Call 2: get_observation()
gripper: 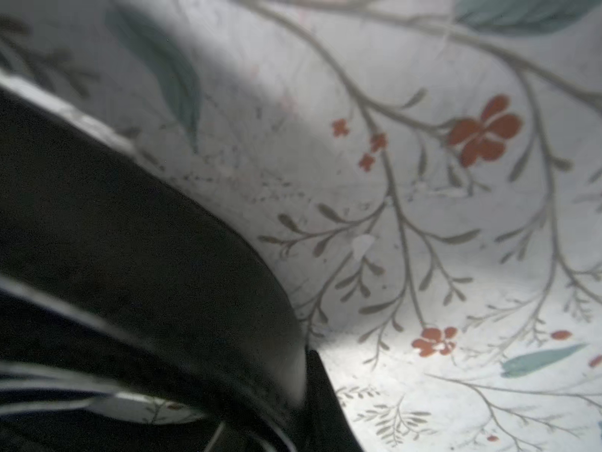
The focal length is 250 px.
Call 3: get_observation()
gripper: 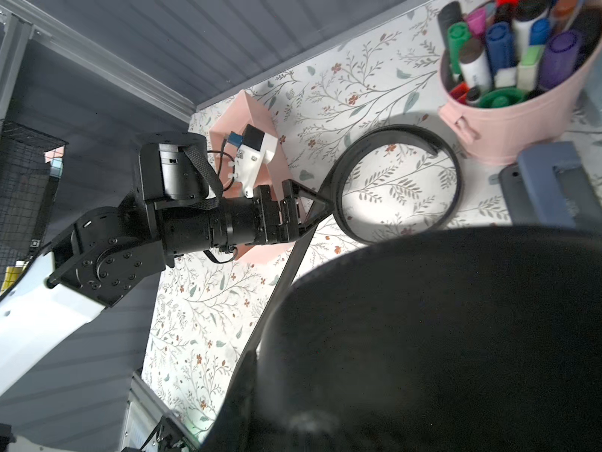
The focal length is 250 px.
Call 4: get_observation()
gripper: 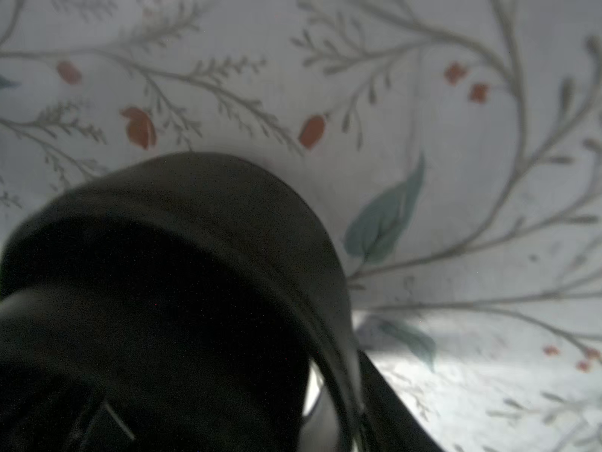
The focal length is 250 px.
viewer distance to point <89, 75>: 70 mm
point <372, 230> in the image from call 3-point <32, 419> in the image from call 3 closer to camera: point <372, 230> in the image from call 3
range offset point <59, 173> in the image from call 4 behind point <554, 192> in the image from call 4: 23 mm
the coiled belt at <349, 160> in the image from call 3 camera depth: 389 mm
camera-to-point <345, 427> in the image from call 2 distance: 62 mm
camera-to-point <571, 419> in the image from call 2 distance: 145 mm
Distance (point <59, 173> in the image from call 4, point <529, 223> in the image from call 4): 148 mm
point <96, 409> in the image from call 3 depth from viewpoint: 622 mm
